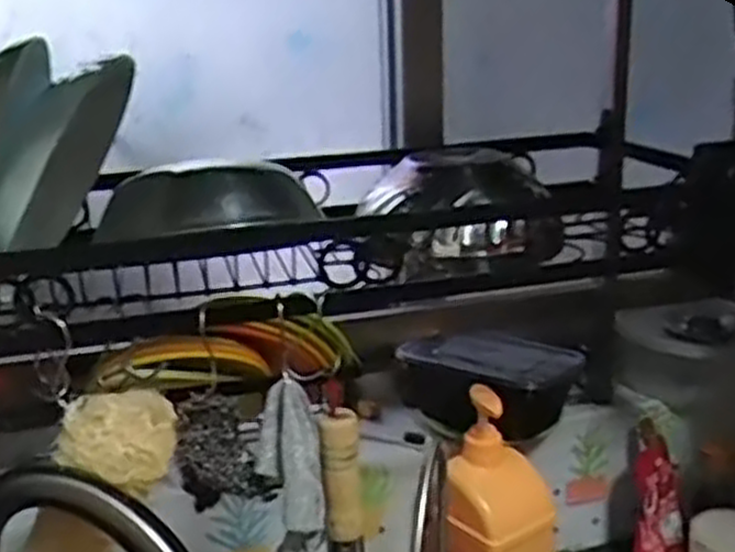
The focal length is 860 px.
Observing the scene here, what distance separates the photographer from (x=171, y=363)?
2.080 ft

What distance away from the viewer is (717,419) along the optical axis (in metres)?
0.927

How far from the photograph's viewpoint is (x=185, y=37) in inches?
34.24

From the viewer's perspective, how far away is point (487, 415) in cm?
78.7

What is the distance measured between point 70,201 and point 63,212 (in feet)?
0.039

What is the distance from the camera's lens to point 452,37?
3.302ft

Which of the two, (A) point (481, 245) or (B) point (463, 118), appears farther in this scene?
(B) point (463, 118)

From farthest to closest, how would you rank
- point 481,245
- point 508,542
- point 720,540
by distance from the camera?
1. point 720,540
2. point 508,542
3. point 481,245

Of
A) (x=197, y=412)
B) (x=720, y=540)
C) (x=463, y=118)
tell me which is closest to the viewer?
(x=197, y=412)

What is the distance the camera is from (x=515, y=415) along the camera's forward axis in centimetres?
80.3

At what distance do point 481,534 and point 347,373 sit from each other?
20.0 centimetres

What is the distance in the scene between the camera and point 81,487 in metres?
0.531

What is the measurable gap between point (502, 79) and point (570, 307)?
0.878 ft

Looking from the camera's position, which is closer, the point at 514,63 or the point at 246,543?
the point at 246,543

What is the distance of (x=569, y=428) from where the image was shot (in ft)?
2.954

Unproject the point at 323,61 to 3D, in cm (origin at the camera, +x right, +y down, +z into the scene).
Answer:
(-4.7, -22.7, 90.4)

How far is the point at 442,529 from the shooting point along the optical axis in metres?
0.805

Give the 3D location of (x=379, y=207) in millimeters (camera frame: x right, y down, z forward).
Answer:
(10, -56, 693)

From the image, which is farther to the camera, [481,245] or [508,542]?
[508,542]

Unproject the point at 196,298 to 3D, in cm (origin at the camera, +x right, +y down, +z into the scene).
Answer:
(-12.6, 1.7, 62.6)

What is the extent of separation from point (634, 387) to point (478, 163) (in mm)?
396

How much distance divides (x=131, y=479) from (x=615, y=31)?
595mm

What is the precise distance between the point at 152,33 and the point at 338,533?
1.747 feet
